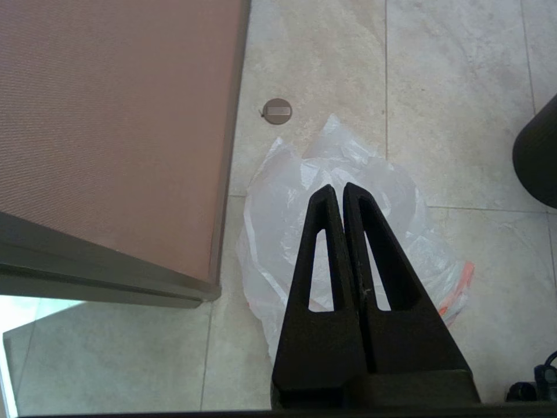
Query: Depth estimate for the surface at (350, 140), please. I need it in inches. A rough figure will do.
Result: 29 in.
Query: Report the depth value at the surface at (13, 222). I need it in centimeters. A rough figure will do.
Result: 20 cm.
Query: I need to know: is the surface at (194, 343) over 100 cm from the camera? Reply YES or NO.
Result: NO.
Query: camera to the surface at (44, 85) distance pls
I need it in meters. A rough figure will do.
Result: 0.23 m.
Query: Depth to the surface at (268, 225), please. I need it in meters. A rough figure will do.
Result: 0.52 m.
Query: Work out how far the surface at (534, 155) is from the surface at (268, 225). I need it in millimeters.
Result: 500 mm.
